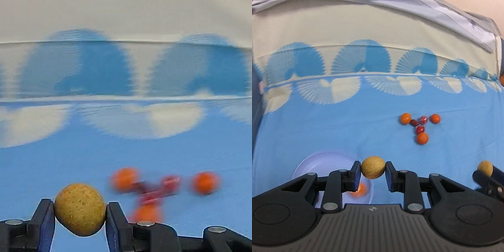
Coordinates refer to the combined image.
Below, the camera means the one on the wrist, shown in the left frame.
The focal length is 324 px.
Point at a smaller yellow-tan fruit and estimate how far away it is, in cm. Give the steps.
Location: (80, 209)
Edge pixels: (61, 189), (100, 228)
Span in the image = √((100 - 61)² + (228 - 189)²) = 55 px
Real span ≈ 2.5 cm
Depth = focal length × real span / span in the image = 324 × 2.5 / 55 = 14.7 cm
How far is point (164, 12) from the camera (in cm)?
68.8
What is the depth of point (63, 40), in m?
0.71
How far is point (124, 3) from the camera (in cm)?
68.6
